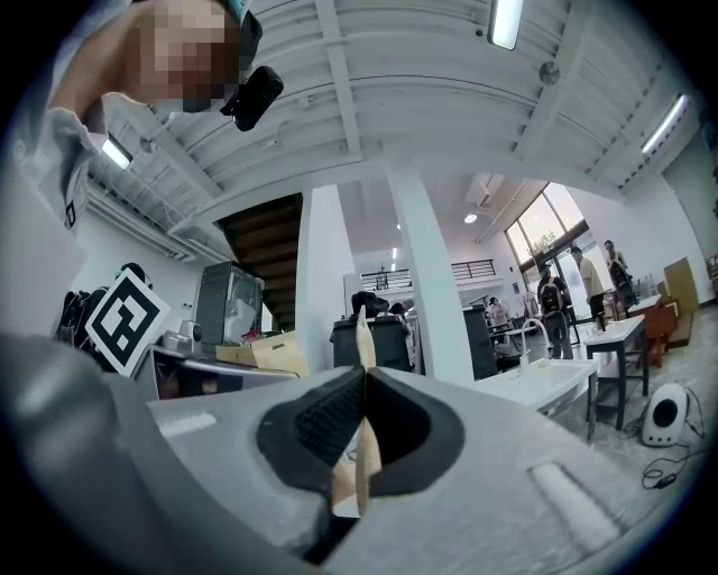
Of the two, the surface at (281, 394) and the surface at (490, 147), the one nearest the camera is the surface at (281, 394).
The range from the camera to the surface at (249, 245) is 2.16 meters.
Along the camera's viewing axis, the surface at (245, 191) is 1.41 meters out.
As far as I can tell, the surface at (251, 171) is 1.42 meters from the camera.
